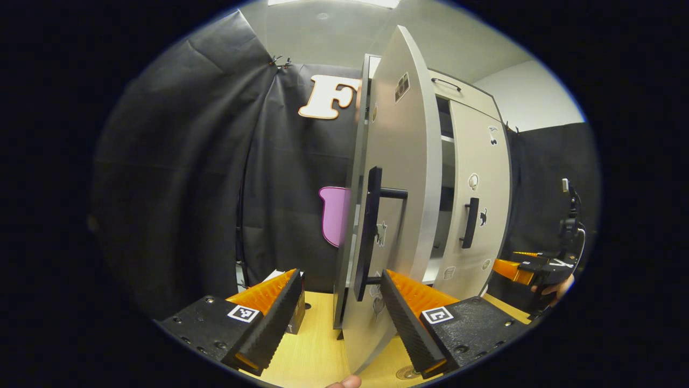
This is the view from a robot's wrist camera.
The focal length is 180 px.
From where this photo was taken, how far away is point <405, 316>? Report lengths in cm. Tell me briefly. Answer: Measured from the camera, point <405, 316> is 7.2 centimetres away.
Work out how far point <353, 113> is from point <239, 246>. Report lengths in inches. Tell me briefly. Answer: The distance separating point <353, 113> and point <239, 246> is roughly 31.6 inches.
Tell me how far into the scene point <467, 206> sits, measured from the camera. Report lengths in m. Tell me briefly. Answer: Seen from the camera, point <467, 206> lies at a depth of 0.375 metres.
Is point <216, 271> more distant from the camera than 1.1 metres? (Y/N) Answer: N
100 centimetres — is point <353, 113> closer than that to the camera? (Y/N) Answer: Y
